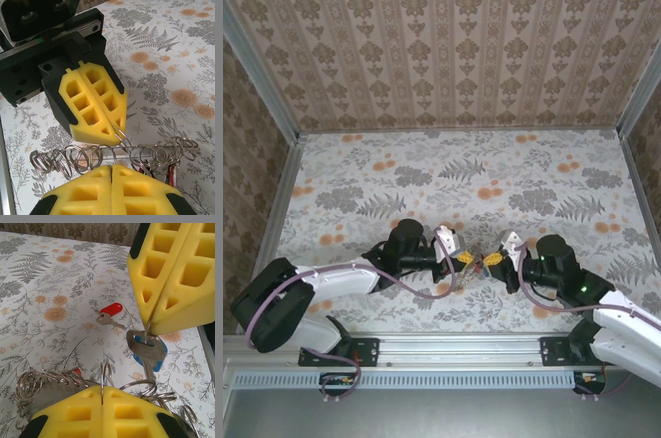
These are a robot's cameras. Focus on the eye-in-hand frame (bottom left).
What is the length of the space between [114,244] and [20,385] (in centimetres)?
54.9

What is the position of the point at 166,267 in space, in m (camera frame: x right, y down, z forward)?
(0.028, -0.030, 0.085)

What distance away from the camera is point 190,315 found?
0.085 metres

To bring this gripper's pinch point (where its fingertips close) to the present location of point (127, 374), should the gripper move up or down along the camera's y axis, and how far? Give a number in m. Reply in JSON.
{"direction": "down", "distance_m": 0.027}

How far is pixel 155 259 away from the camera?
0.088m

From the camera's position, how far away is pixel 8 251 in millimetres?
465

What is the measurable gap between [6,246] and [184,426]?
588mm

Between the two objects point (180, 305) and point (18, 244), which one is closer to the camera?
point (180, 305)

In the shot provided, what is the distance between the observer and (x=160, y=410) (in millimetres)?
68

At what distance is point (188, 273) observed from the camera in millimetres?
84

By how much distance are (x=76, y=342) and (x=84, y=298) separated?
0.112m

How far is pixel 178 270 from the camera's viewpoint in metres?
0.082

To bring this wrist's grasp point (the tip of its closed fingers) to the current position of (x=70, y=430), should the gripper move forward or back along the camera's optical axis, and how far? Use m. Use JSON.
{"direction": "back", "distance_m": 0.035}

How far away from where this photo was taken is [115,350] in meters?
0.268

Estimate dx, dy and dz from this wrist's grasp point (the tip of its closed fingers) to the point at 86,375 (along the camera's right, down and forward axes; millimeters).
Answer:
(-26, 26, 142)

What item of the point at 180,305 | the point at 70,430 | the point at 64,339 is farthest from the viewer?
the point at 64,339

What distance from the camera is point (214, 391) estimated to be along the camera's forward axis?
0.238 metres

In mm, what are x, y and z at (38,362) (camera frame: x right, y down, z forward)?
(-98, 45, 242)

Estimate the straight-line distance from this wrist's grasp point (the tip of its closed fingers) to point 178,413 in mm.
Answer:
162

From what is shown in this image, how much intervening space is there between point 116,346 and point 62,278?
8.66 inches

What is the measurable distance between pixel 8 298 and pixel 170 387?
1.069 feet

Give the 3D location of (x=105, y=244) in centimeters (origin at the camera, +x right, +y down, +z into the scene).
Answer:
(-0.5, -26.7, 54.1)

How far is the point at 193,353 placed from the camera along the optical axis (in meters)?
0.279

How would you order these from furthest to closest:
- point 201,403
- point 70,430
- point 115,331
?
point 115,331 > point 201,403 > point 70,430

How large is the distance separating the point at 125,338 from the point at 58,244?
0.396 m

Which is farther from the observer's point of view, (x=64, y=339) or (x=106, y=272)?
(x=106, y=272)

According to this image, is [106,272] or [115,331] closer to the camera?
[115,331]
